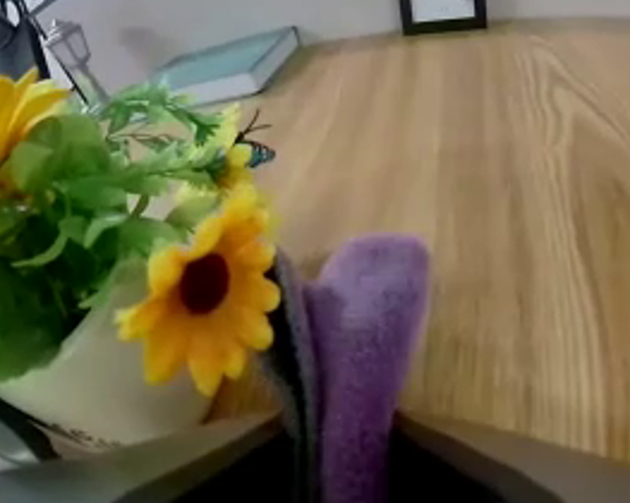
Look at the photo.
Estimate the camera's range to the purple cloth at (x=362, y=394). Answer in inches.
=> The camera is 4 in from the purple cloth at (x=362, y=394).
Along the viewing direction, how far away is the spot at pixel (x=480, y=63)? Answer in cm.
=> Somewhere near 33 cm.
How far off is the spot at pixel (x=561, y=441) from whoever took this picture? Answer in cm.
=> Its depth is about 11 cm.
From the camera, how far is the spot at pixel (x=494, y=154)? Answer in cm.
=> Looks like 23 cm.
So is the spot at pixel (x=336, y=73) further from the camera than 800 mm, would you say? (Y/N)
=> N.
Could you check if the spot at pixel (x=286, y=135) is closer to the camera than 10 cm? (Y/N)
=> N.
